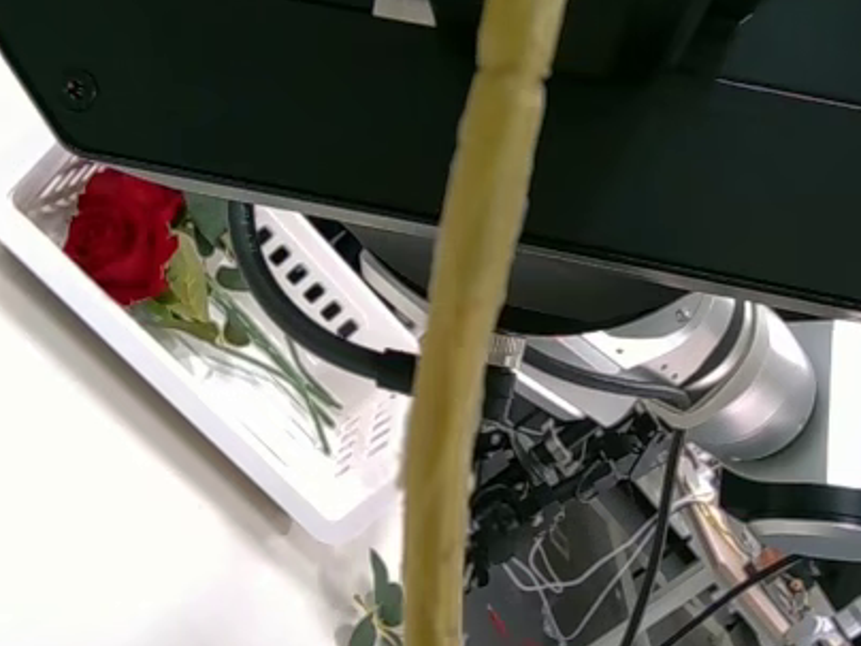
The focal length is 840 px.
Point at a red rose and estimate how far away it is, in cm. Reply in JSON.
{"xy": [124, 233], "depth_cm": 60.0}
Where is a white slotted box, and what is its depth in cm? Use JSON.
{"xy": [380, 450], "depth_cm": 70.5}
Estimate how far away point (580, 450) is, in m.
1.101
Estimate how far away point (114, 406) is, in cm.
57.2
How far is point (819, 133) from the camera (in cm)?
8.4
